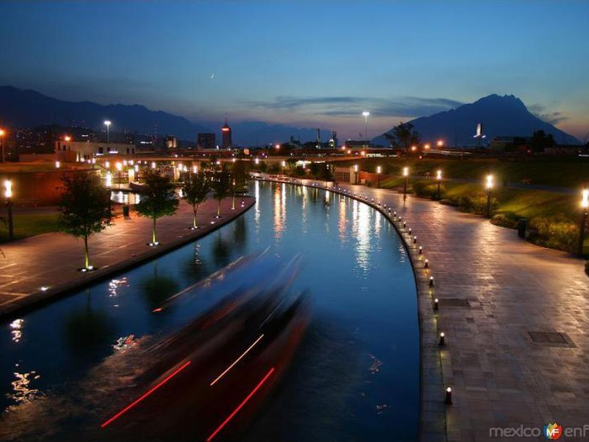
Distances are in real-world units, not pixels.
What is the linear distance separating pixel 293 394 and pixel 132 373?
4104mm

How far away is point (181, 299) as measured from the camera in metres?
19.0

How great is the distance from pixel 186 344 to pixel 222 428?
4825mm

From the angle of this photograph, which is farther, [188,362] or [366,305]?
[366,305]

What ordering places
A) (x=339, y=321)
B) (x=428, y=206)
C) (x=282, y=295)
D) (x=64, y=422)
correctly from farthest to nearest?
1. (x=428, y=206)
2. (x=282, y=295)
3. (x=339, y=321)
4. (x=64, y=422)

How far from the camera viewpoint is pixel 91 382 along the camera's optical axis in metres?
12.1

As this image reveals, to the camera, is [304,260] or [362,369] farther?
[304,260]

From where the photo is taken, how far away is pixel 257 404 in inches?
434

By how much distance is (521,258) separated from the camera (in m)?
23.9

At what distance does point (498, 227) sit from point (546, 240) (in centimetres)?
670

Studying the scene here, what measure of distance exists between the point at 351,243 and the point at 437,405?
21.4 meters

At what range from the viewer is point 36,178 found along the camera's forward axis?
43629 mm

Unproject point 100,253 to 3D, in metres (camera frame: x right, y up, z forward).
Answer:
(-9.41, -1.58, 24.60)

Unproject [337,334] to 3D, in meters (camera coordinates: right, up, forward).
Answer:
(1.32, -3.48, 15.54)

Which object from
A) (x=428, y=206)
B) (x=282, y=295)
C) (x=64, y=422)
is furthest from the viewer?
(x=428, y=206)

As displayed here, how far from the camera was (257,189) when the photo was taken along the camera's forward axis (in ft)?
253

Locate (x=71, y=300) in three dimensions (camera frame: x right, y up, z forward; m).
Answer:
(-8.06, -2.89, 18.33)

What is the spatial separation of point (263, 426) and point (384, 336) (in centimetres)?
630

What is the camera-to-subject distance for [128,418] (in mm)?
10366

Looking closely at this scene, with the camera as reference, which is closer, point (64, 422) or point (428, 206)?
point (64, 422)

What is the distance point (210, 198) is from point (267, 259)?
32787 millimetres

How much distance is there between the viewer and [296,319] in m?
16.8

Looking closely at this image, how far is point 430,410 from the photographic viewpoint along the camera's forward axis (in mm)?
9824
